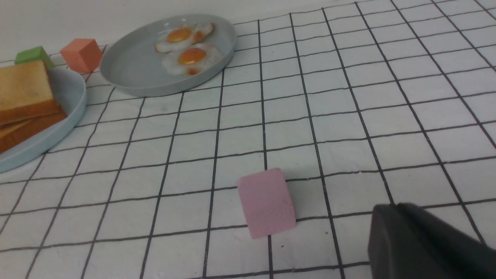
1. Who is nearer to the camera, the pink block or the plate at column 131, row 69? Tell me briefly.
The pink block.
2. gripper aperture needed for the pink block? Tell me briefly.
3.4 cm or so.
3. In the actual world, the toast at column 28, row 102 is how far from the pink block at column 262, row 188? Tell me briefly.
Somewhere around 30.3 cm.
